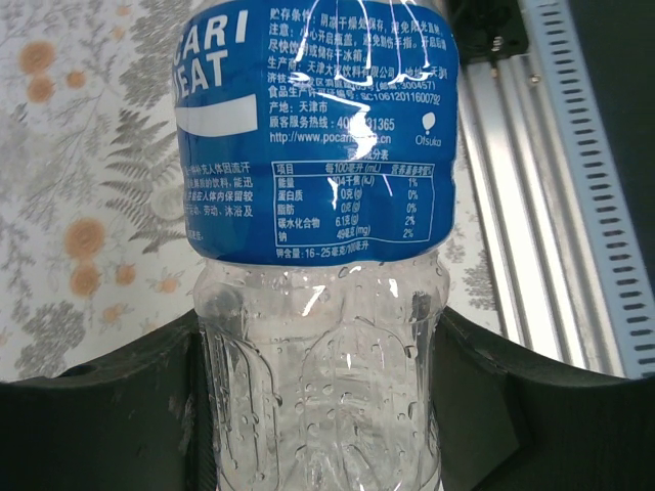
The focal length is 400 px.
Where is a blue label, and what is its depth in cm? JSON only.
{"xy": [317, 112], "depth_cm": 6.7}
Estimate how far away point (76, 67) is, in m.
0.423
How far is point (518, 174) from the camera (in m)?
0.372
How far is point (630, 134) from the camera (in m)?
0.374
